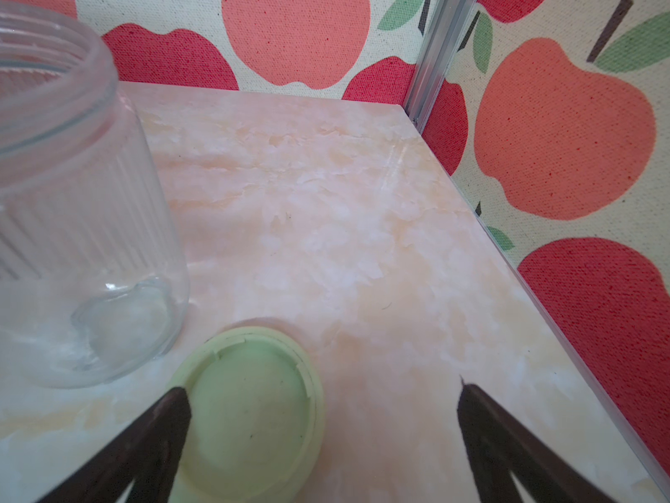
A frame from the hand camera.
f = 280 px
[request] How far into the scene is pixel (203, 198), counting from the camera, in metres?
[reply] The camera is 0.23 metres from pixel (203, 198).
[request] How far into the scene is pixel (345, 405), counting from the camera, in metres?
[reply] The camera is 0.16 metres from pixel (345, 405).
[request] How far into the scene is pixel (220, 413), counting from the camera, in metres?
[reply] The camera is 0.14 metres from pixel (220, 413).
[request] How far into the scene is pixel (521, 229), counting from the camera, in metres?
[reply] The camera is 0.34 metres from pixel (521, 229).
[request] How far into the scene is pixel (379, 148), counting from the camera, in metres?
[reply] The camera is 0.34 metres from pixel (379, 148).
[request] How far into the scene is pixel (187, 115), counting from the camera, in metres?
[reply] The camera is 0.30 metres from pixel (187, 115).
